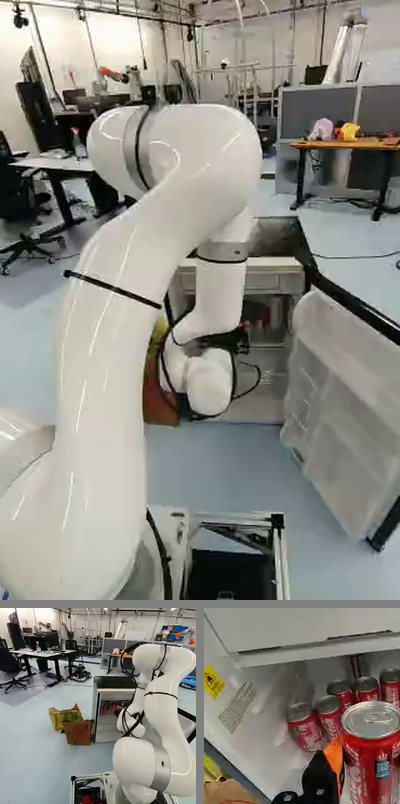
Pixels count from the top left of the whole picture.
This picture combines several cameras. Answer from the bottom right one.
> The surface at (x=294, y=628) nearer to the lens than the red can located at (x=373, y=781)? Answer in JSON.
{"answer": false}
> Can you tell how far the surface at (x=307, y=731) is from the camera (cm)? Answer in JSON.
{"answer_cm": 41.9}
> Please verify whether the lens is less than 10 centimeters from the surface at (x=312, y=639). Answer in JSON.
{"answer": false}
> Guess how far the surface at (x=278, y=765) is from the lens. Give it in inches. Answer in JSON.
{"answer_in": 15.6}
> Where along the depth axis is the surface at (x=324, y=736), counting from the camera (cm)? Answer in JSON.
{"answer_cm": 44.7}
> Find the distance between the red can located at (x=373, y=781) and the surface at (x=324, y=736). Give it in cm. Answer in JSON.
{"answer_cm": 28.0}
